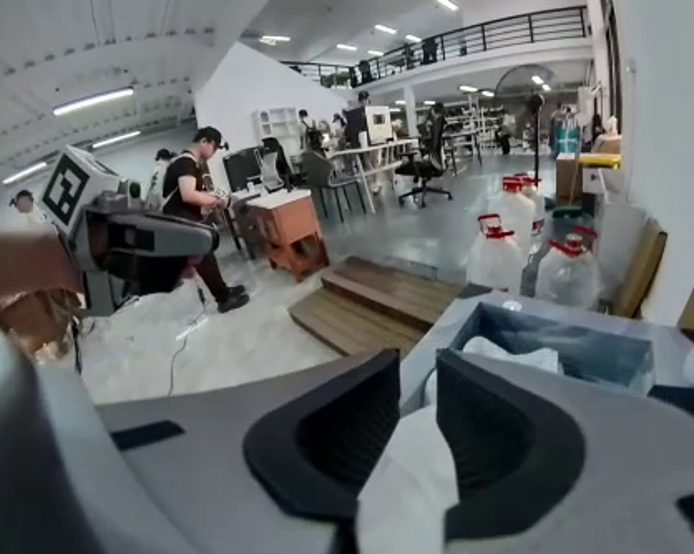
Question: Pick the nearer of pixel x=422, y=269 and pixel x=578, y=42.
Answer: Pixel x=422, y=269 sits closer.

Question: Checking: how far is pixel x=571, y=136 from pixel x=362, y=113, in metres?
Answer: 4.22 m

Question: Is pixel x=362, y=113 set back farther from the camera than pixel x=535, y=42?
Answer: No

Question: Estimate the camera's range to pixel x=581, y=58. I need it in metres.
Answer: Its depth is about 2.40 m.

Question: Let me check the distance from pixel x=578, y=42 to pixel x=422, y=269. I need it in metres.
Answer: Roughly 6.19 m.

